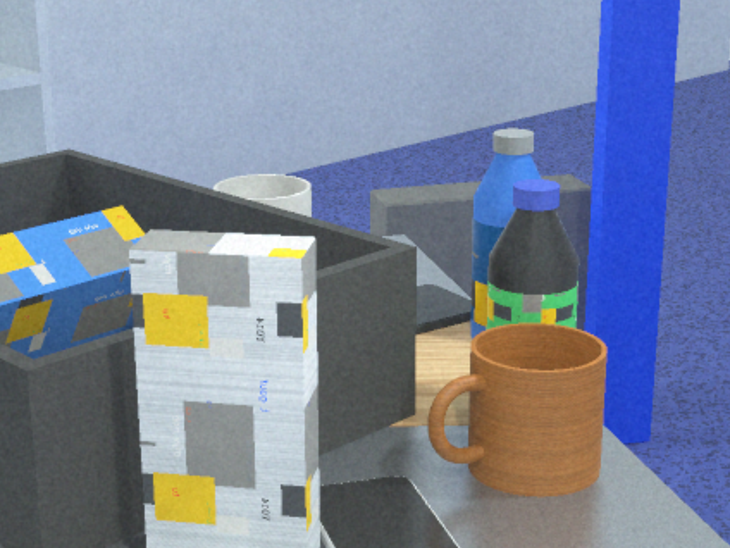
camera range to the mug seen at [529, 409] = 86 centimeters
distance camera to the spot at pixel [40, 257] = 103 centimeters
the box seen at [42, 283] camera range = 101 centimeters
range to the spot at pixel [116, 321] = 110 centimeters
